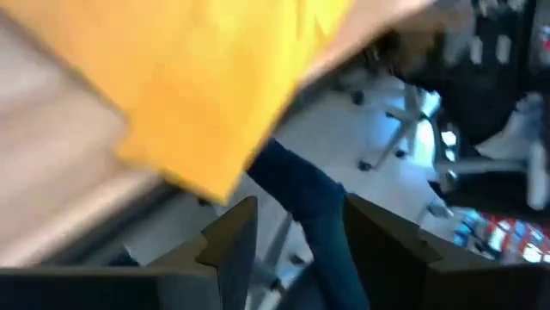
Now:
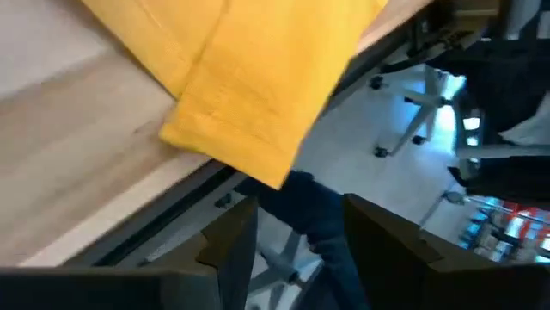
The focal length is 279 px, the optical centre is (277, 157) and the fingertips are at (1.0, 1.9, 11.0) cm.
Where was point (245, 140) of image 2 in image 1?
[197, 156]
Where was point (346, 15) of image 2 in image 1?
[292, 46]
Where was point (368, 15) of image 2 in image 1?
[313, 43]
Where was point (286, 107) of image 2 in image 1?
[235, 128]
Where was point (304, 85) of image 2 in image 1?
[254, 107]
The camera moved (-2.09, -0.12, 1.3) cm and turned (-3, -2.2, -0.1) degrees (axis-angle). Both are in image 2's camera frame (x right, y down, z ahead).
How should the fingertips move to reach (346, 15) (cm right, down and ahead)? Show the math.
Match in image 1: (292, 46)
Lens distortion: small
Without the rotation = (292, 46) rotated by (3, 2.2, 0.1) degrees = (303, 28)
Parallax in x = 303 - 346 = -43 px
Pixels from centre = 303 - 277 = 26 px
Depth = (focal length * move right - pixels from centre * move ahead) / parallax = (279 * (-2.09) - 26 * 1.3) / (-43) = (-583.11 - 33.8) / (-43) = -616.91 / (-43) = 14.3 cm
Right of the camera = (x - centre x) * depth / focal length = (346 - 277) * 14.3 / 279 = 3.5 cm
Down from the camera = (y - centre y) * depth / focal length = (15 - 157) * 14.3 / 279 = -7.3 cm
From the fingertips = (right, down, depth) - fingertips = (3.5, -7.3, 14.3) - (1.0, 1.9, 11.0) = (2.5, -9.2, 3.3) cm
Would the fingertips close on that exact spot? no
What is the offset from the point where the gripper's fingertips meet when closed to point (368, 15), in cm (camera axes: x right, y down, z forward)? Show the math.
Match in image 1: (313, 43)
Lens distortion: small
Without the rotation = (313, 43) rotated by (3, 2.2, 0.1) degrees = (325, 25)
Parallax in x = 325 - 368 = -43 px
Pixels from centre = 325 - 277 = 48 px
Depth = (focal length * move right - pixels from centre * move ahead) / parallax = (279 * (-2.09) - 48 * 1.3) / (-43) = (-583.11 - 62.4) / (-43) = -645.51 / (-43) = 15.0 cm
Right of the camera = (x - centre x) * depth / focal length = (368 - 277) * 15.0 / 279 = 4.9 cm
Down from the camera = (y - centre y) * depth / focal length = (15 - 157) * 15.0 / 279 = -7.6 cm
From the fingertips = (right, down, depth) - fingertips = (4.9, -7.6, 15.0) - (1.0, 1.9, 11.0) = (3.9, -9.5, 4.0) cm
Would the fingertips close on that exact spot? no
